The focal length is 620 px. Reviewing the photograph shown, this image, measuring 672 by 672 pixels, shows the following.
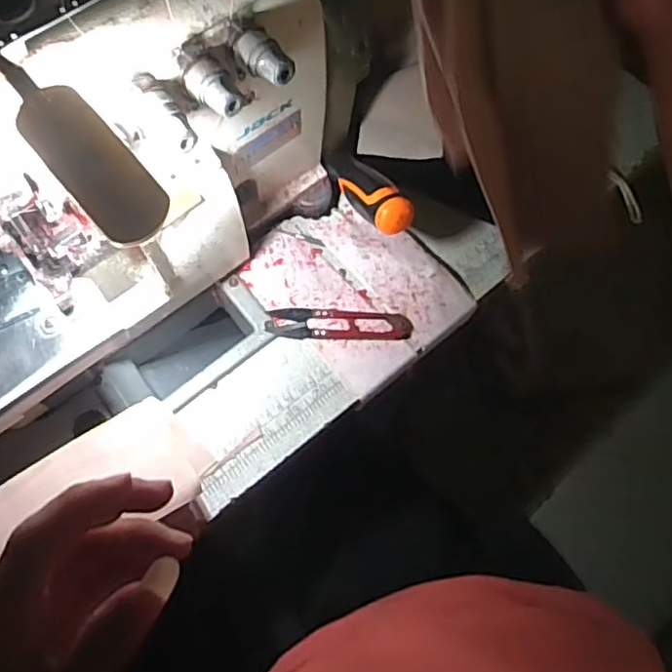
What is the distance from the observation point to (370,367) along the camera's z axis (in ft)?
1.54

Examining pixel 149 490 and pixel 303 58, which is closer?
pixel 149 490

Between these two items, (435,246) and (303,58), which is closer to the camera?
(303,58)

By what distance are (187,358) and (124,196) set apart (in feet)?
0.98

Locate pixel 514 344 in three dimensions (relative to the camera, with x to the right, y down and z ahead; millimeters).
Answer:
(318, 9, 1202)

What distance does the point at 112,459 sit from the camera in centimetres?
36.9

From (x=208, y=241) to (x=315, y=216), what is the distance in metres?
0.13

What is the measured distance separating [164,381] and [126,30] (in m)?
0.30

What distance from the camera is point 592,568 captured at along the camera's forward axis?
0.66m

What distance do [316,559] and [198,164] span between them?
0.36 m

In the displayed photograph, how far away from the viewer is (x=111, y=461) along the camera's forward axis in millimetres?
367

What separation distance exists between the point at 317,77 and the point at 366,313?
0.18 m

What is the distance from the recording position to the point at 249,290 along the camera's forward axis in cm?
47.8

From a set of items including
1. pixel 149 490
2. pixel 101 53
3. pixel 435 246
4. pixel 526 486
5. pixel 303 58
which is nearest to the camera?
pixel 149 490

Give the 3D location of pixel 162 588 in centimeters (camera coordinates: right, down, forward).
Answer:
(-6.3, 8.9, 22.8)

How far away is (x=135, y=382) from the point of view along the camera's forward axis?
1.516 feet

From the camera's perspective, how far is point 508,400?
121.3 cm

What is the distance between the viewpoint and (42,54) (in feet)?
0.88

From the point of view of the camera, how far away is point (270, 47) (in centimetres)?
31.1

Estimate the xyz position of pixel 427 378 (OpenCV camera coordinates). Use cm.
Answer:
(16.5, 7.4, 122.4)

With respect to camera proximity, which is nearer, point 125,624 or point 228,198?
point 125,624

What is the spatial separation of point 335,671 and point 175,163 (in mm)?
352

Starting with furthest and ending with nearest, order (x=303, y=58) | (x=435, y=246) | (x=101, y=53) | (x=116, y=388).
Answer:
(x=435, y=246) → (x=116, y=388) → (x=303, y=58) → (x=101, y=53)
